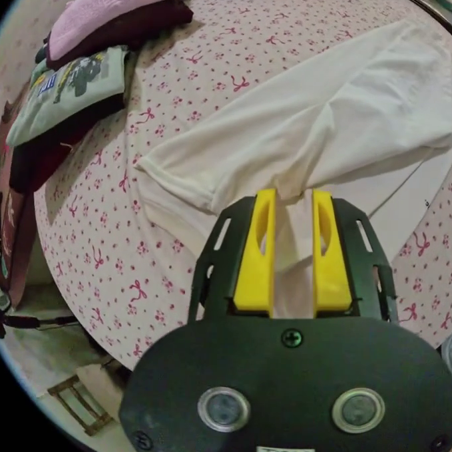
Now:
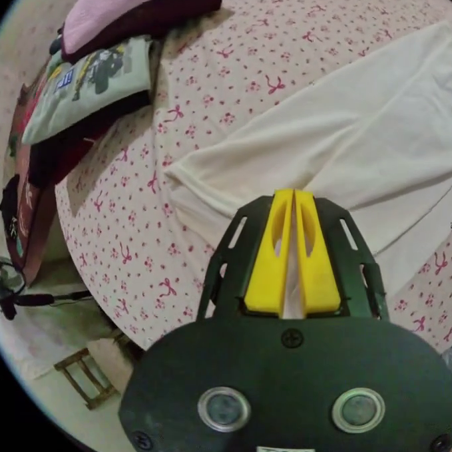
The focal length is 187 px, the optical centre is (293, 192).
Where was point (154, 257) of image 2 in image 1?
[124, 258]
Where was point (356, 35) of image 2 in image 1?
[317, 36]
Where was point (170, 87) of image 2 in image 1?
[143, 92]
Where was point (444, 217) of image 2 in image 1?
[416, 196]
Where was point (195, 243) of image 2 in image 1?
[163, 239]
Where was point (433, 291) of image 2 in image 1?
[419, 274]
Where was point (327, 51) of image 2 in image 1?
[289, 52]
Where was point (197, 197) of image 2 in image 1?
[163, 190]
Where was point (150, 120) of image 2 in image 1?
[124, 123]
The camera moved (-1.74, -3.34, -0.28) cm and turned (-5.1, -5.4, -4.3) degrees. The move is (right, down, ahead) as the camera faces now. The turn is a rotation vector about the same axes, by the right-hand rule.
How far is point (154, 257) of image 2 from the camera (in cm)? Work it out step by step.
Same point in image 1: (124, 258)
Lens distortion: too large to triangulate
Depth by eye ≈ 18.8 cm
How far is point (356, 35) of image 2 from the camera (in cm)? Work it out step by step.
Same point in image 1: (317, 36)
Lens distortion: too large to triangulate
Depth by eye ≈ 22.9 cm
